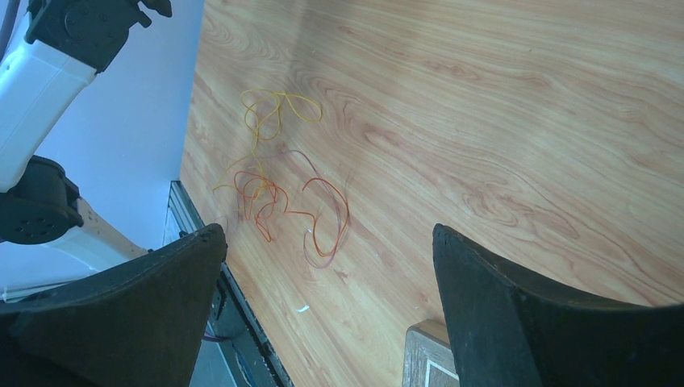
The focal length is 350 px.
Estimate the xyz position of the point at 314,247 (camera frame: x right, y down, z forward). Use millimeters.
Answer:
(-29, 68, 426)

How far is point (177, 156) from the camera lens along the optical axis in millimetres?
869

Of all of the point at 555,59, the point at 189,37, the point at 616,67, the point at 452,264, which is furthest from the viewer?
the point at 189,37

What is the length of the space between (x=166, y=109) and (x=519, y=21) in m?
0.76

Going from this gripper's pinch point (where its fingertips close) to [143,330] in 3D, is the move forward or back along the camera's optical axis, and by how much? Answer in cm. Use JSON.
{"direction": "back", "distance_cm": 6.1}

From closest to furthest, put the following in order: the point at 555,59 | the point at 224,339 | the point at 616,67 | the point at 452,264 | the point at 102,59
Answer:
the point at 452,264
the point at 616,67
the point at 555,59
the point at 102,59
the point at 224,339

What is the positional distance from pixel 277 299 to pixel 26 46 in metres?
0.39

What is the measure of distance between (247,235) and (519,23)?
475 millimetres

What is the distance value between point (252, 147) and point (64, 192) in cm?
25.1

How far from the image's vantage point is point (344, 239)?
386 millimetres

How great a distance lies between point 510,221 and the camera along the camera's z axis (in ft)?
0.81

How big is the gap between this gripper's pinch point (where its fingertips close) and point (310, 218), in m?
0.29

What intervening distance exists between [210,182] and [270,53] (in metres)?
0.32

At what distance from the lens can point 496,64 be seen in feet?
0.82

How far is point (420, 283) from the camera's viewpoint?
307mm

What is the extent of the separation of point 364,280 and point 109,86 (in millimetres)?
684

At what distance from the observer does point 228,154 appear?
0.62 meters

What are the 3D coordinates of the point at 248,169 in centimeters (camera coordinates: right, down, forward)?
(-14.6, -3.5, 56.4)

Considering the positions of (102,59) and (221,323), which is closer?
(102,59)

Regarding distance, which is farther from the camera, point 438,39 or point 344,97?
point 344,97

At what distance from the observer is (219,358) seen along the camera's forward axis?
2.215 feet

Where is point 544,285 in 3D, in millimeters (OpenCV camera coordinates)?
(49, 22, 82)

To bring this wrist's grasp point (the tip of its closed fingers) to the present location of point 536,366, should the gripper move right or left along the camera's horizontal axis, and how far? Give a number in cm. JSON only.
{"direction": "right", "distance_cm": 4.5}

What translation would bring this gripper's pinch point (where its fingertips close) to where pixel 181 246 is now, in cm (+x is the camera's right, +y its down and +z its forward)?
(-4.6, 0.0, -3.6)

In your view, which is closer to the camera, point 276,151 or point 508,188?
point 508,188

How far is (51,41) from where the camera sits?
0.29 metres

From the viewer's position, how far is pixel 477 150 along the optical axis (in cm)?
26.4
